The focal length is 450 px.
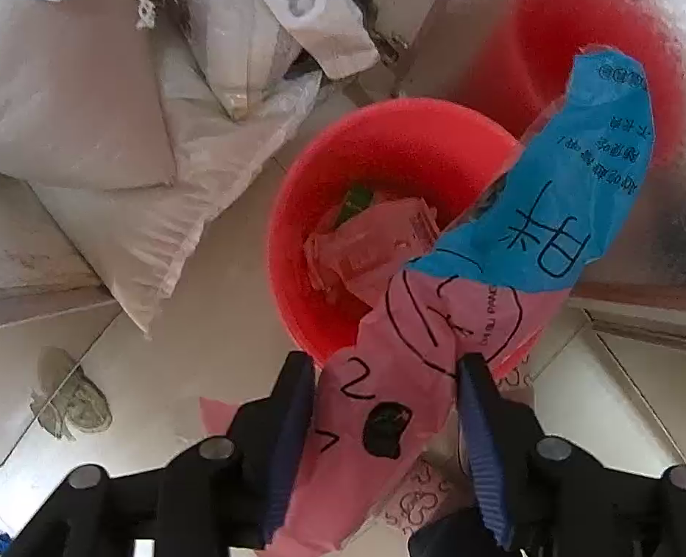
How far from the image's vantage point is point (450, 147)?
0.37m

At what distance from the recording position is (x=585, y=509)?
2.24 inches

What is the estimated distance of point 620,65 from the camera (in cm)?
10.5

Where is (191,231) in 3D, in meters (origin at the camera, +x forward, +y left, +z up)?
(0.401, 0.142, 0.042)

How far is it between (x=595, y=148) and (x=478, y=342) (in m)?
0.07

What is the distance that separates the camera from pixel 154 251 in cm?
39.2

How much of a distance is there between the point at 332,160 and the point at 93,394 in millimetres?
448

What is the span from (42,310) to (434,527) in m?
0.49

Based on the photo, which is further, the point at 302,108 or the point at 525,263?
the point at 302,108

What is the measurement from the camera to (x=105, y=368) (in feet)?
1.75

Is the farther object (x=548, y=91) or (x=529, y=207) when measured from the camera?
(x=548, y=91)

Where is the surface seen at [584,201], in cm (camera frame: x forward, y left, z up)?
(11.7, -7.0, 2.2)

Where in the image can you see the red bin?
(294,206)

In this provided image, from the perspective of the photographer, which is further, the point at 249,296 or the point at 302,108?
the point at 249,296

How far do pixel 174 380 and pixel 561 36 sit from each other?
21.71 inches

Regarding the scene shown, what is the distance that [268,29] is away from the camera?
31.3 cm

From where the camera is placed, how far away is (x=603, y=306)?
0.42 meters

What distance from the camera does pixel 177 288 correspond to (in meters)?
0.54
